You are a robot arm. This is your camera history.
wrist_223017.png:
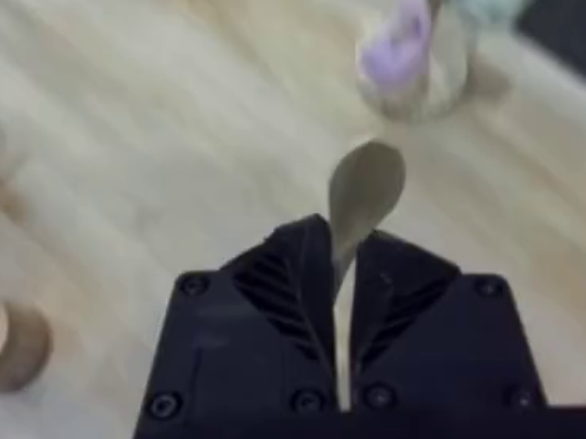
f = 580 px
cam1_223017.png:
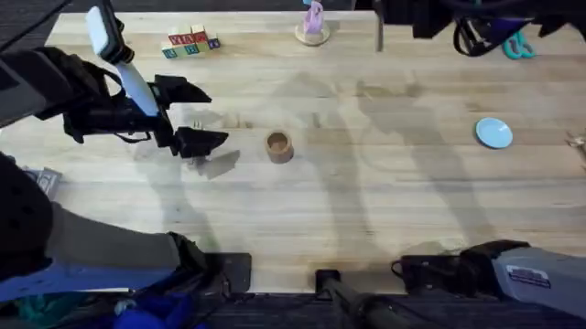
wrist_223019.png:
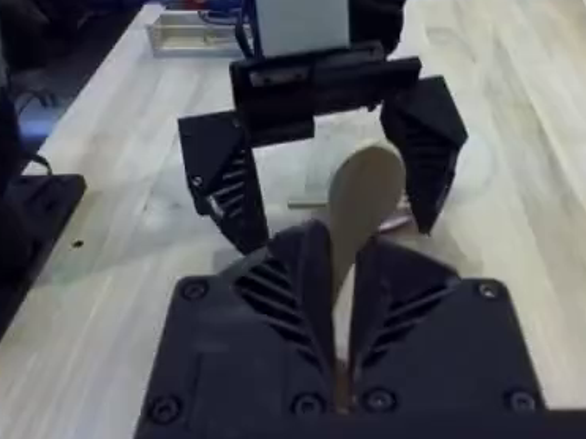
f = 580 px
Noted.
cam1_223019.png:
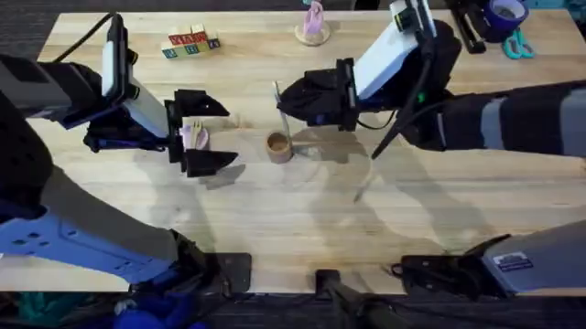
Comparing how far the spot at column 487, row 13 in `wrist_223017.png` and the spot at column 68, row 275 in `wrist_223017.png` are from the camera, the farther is the spot at column 68, row 275 in `wrist_223017.png`.
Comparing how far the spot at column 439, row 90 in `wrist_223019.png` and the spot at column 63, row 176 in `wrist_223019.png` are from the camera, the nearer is the spot at column 439, row 90 in `wrist_223019.png`.
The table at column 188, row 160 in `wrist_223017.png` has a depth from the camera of 48.3 cm.
